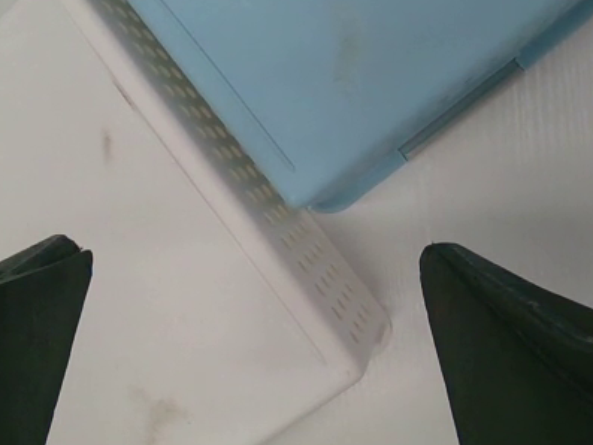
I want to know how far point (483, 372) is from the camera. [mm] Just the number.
117
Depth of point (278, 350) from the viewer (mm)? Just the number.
293
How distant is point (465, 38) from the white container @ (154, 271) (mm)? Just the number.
187
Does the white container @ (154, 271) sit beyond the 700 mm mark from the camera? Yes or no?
no
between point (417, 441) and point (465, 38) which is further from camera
point (417, 441)
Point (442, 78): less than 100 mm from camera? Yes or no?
no
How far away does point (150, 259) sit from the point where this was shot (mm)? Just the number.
300
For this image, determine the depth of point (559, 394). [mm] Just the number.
88
